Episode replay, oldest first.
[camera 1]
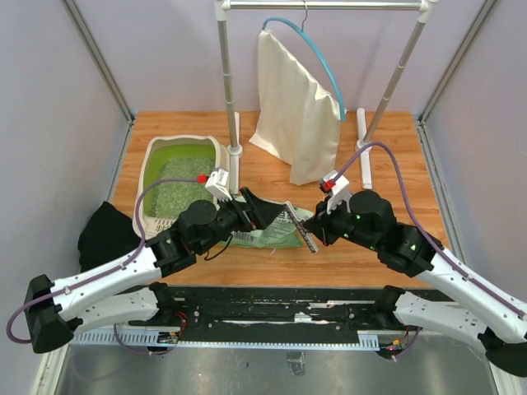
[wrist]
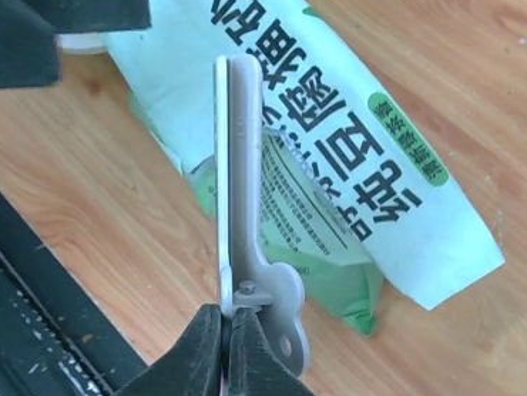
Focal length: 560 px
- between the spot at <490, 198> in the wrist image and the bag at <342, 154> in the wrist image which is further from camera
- The spot at <490, 198> in the wrist image.
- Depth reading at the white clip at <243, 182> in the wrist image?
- 15.1 cm.
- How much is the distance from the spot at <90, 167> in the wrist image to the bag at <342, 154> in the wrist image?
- 23.5 cm.
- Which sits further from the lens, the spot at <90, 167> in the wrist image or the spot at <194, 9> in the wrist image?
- The spot at <90, 167> in the wrist image.
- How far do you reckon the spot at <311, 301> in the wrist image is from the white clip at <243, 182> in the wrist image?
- 23.9 cm.
